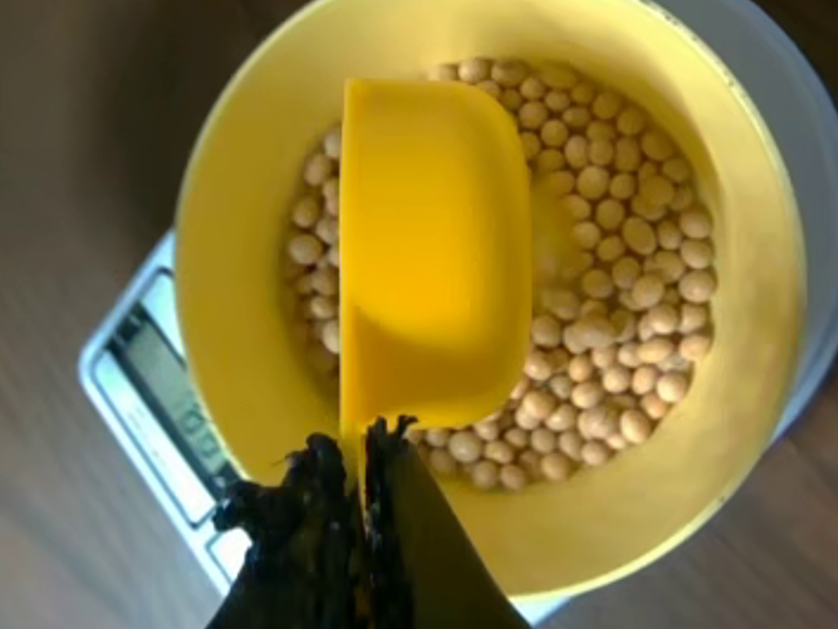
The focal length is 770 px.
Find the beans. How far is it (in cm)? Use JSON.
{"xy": [613, 288], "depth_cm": 16.1}
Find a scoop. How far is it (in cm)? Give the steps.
Location: (430, 264)
Edge pixels: (435, 80), (440, 427)
Size in pixels = sqrt((440 - 435)^2 + (427 - 80)^2) = 347 px
True size ≈ 5.7 cm
Distance from the camera = focal length * true size / size in pixels = 770 * 5.7 / 347 = 12.6 cm
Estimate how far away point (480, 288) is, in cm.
12.0
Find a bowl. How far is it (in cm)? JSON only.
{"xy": [748, 288], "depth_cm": 14.1}
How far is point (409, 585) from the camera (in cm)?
6.2
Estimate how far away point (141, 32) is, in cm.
27.9
